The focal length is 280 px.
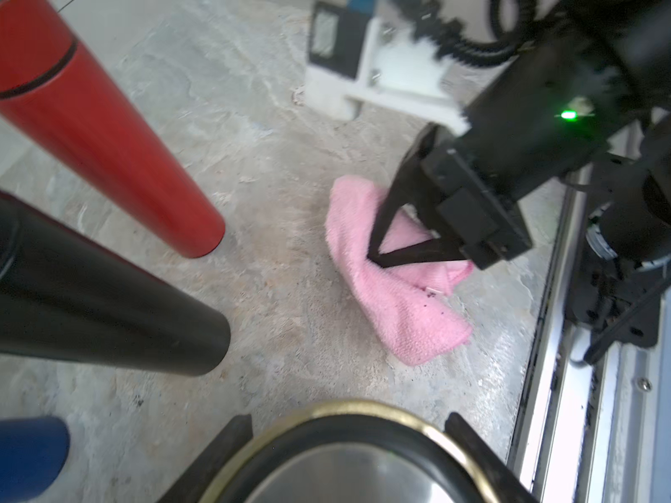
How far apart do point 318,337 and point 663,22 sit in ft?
0.886

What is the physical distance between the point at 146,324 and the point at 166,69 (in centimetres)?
45.8

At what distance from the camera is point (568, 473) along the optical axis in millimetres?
208

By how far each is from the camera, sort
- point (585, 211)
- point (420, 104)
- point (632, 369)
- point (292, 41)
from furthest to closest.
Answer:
1. point (292, 41)
2. point (585, 211)
3. point (632, 369)
4. point (420, 104)

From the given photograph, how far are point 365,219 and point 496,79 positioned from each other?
0.102 meters

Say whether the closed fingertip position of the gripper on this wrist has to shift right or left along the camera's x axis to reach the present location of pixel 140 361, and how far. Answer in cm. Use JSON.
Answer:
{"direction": "left", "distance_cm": 13.6}

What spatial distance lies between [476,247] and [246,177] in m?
0.303

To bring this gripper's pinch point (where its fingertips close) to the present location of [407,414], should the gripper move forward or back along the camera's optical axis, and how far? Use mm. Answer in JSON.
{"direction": "back", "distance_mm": 30}

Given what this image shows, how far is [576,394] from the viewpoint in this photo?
22.9cm

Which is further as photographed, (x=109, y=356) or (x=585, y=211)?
(x=585, y=211)

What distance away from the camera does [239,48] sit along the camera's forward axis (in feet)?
1.565

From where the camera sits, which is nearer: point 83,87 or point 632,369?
point 83,87

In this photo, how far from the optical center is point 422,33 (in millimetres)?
132

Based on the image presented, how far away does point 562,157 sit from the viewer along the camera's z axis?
0.409ft

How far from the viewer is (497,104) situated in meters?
0.132

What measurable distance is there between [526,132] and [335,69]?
0.095 m

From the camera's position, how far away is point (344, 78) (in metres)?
0.146

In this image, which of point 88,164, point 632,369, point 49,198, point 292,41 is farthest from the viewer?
point 292,41

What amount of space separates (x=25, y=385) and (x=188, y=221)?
22.8cm

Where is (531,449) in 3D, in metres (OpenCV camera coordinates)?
(0.162, 0.153, 0.218)

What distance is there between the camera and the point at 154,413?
265 mm

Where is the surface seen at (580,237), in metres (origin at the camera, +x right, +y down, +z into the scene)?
(0.250, -0.013, 0.276)

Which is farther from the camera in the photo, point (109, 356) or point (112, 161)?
point (112, 161)

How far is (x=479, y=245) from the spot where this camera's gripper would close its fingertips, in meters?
0.102

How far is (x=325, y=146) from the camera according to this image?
375 millimetres

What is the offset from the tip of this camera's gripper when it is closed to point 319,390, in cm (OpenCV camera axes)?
(-1.9, 6.7, 16.3)

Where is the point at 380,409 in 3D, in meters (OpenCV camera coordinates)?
(0.010, 0.034, 0.062)
